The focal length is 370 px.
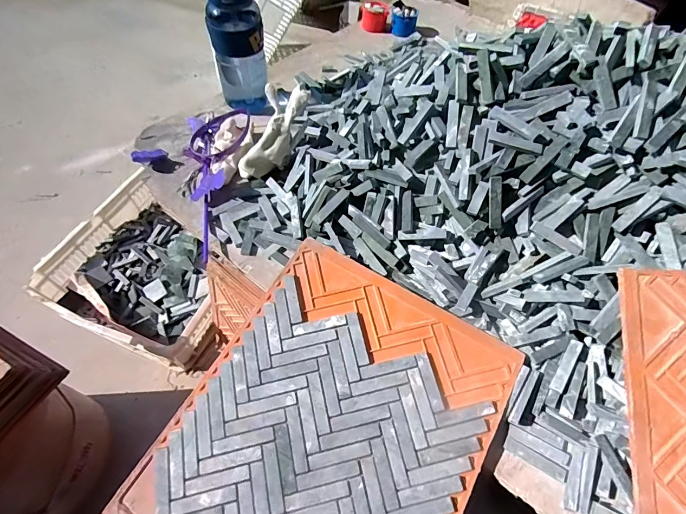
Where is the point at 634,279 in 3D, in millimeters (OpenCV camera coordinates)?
(292, 22, 371)

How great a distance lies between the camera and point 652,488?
0.34m

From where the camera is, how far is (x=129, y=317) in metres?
0.86

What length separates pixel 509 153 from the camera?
44.1 centimetres

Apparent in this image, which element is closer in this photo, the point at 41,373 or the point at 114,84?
the point at 41,373

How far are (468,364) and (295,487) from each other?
0.23 metres

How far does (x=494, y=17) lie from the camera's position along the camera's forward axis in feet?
3.04

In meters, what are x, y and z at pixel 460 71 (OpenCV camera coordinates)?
(0.147, -0.232, 0.463)

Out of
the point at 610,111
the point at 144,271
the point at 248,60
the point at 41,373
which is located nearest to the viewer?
the point at 610,111

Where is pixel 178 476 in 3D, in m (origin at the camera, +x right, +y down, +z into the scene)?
(-0.168, 0.225, 0.380)

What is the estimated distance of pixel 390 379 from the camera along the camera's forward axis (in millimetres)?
415

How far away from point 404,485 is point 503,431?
4.84 inches

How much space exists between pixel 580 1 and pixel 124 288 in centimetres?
121.5

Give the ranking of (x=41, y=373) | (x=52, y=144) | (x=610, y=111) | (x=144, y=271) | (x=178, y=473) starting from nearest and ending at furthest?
(x=178, y=473), (x=610, y=111), (x=41, y=373), (x=144, y=271), (x=52, y=144)

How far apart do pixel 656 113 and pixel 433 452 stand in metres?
0.43

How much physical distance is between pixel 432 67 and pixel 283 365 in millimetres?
431

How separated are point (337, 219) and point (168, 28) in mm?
1225

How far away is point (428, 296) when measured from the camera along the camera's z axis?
486 millimetres

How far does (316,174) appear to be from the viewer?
0.55m

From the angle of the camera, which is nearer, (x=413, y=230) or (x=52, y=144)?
(x=413, y=230)

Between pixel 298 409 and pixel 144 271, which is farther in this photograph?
pixel 144 271

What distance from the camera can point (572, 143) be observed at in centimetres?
42.8

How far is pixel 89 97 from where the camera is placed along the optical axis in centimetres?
113.5
